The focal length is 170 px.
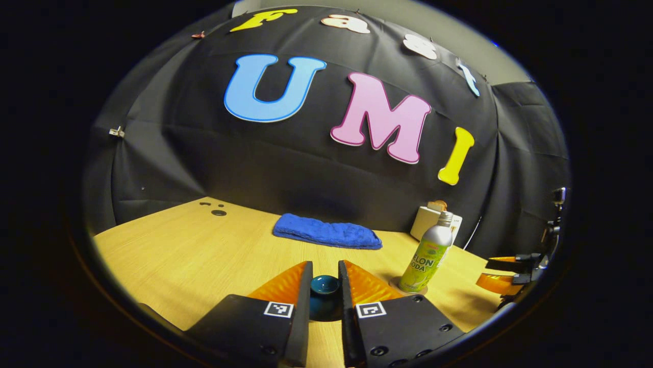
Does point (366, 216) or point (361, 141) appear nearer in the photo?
point (361, 141)

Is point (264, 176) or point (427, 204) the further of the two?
point (427, 204)

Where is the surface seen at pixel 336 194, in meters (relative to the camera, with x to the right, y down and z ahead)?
(0.024, 0.027, 0.603)

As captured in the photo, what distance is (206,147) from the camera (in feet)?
1.533

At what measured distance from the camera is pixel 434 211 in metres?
0.581

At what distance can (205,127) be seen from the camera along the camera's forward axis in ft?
1.432

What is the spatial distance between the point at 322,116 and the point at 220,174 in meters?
0.442

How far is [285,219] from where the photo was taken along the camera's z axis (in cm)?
52.8

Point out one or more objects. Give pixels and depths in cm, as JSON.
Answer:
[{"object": "dark teal lid", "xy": [325, 284], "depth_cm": 10.8}]

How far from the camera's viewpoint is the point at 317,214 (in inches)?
24.48

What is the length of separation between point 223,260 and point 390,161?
0.618 meters

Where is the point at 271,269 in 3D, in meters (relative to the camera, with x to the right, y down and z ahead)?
(-0.109, 0.170, 0.257)

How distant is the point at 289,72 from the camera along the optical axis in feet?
1.441

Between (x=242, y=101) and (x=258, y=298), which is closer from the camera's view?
(x=258, y=298)

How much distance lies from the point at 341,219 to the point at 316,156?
29.1 cm

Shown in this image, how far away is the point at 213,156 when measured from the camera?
488 millimetres

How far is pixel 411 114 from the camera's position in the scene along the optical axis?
1.809 ft

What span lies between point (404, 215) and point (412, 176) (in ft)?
0.657
